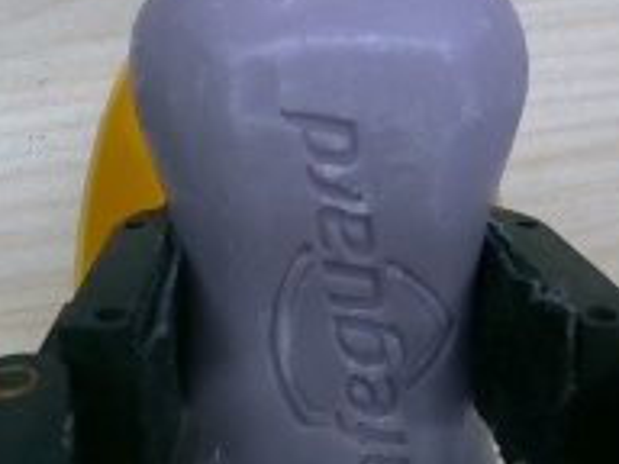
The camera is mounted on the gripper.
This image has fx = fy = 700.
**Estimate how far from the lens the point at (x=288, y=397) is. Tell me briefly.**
I'd estimate 7.9 cm.

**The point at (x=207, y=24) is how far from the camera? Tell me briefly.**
The camera is 7.4 cm from the point at (x=207, y=24).

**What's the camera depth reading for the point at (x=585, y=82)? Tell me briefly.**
It's roughly 19.7 cm from the lens.

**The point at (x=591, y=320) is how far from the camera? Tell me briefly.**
Looks like 7.1 cm.

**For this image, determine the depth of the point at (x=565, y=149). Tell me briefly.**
It's 19.5 cm away.

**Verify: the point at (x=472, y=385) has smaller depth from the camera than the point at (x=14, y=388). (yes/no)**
no

